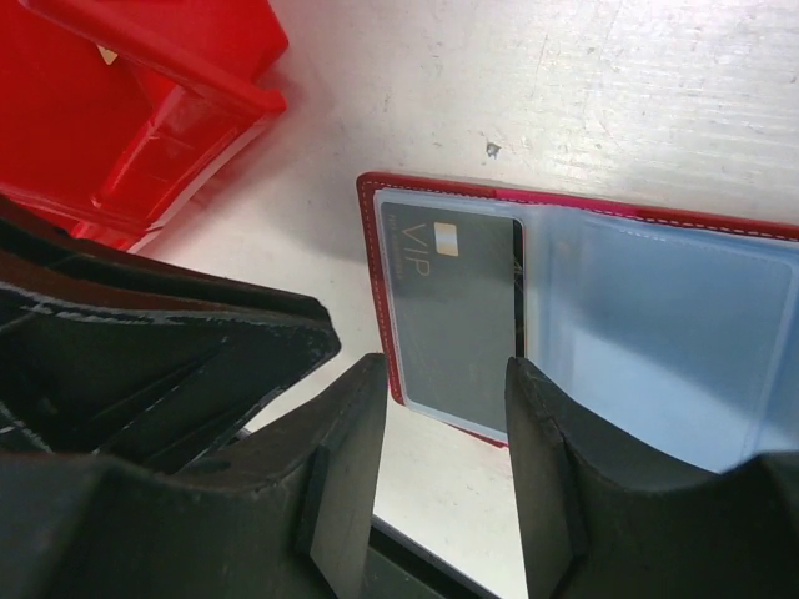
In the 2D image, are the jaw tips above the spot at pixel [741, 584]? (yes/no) Yes.
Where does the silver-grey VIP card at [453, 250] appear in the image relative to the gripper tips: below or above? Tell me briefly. In the image, the silver-grey VIP card at [453, 250] is above the gripper tips.
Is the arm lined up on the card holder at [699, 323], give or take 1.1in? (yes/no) no
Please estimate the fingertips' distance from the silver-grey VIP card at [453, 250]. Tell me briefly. The fingertips are 1.9in from the silver-grey VIP card.
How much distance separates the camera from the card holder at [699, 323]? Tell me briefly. About 5.6in.
